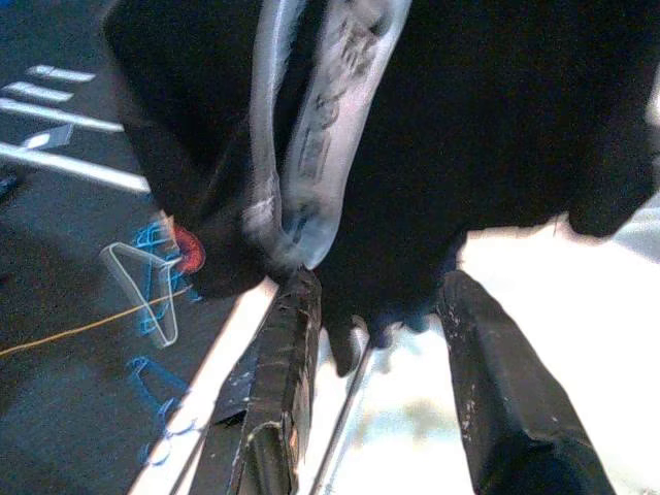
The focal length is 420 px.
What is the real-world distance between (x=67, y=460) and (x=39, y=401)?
151 mm

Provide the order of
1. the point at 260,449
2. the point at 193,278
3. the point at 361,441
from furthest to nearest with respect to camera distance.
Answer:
the point at 361,441 > the point at 193,278 > the point at 260,449

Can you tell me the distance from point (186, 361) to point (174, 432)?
0.460 ft

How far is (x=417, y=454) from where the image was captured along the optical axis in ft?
2.535

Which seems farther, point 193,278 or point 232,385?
point 193,278

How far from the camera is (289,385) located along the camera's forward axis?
0.066 m

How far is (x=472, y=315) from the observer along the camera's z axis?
0.082 meters

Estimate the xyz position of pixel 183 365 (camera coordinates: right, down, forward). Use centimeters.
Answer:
(-32.1, 25.2, 88.9)

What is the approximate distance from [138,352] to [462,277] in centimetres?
96.6

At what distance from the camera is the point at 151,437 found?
32.35 inches

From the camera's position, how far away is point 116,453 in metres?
0.814

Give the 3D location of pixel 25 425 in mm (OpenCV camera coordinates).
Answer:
(-638, 368, 864)

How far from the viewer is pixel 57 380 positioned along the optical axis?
2.973ft

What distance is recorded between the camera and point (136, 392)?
870 millimetres

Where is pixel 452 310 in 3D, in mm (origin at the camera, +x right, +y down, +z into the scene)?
(26, 14, 91)

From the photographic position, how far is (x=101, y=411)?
85.7 centimetres

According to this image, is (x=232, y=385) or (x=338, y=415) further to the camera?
(x=338, y=415)

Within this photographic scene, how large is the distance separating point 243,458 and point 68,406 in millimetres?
1020

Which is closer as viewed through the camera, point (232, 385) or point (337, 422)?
point (232, 385)

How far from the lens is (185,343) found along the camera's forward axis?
3.001ft

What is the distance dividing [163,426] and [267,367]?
0.893 m

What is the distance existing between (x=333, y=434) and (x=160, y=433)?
1.126 feet

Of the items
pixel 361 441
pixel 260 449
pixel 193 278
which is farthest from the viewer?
pixel 361 441
